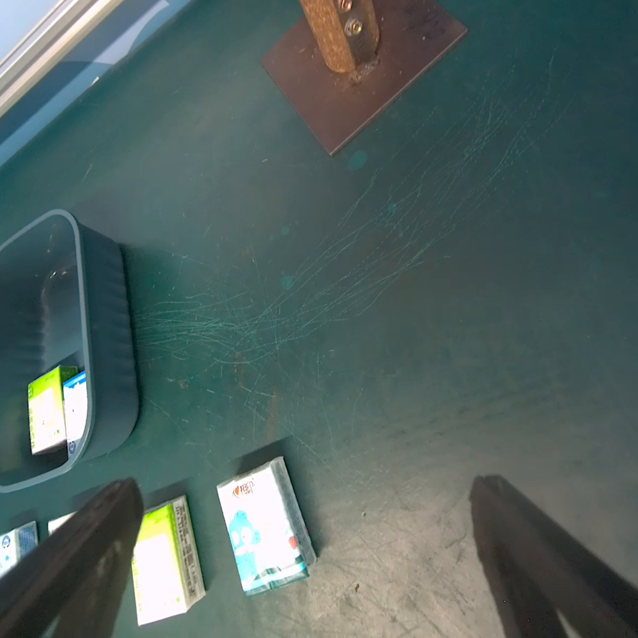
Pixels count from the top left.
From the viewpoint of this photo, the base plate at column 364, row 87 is 0.327 meters away.
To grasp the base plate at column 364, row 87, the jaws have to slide right.
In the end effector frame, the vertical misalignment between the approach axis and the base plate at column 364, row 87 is 0.107 meters up.
